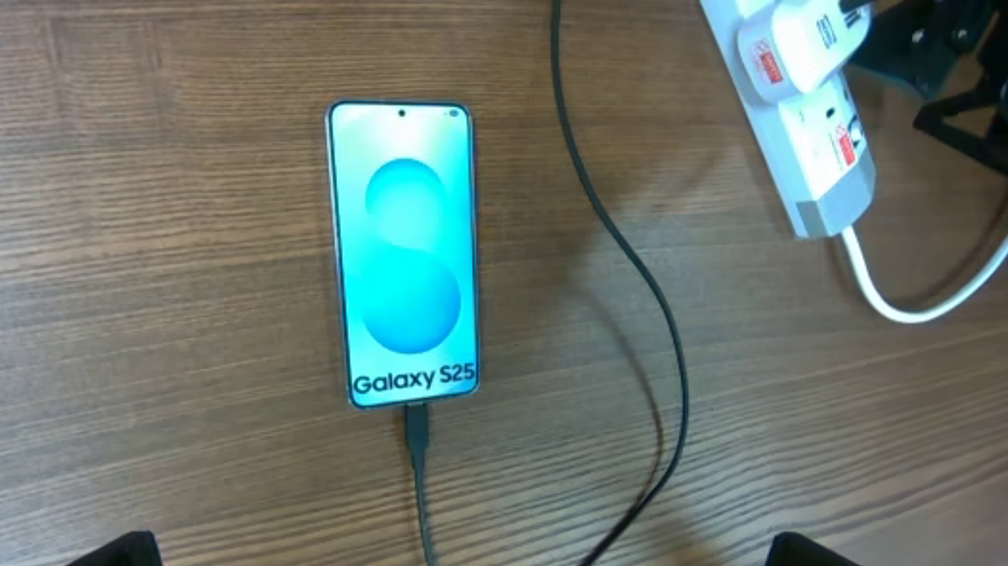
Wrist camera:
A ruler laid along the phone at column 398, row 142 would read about 14 centimetres.
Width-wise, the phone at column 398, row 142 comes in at 7 centimetres.
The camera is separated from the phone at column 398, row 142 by 29 centimetres.
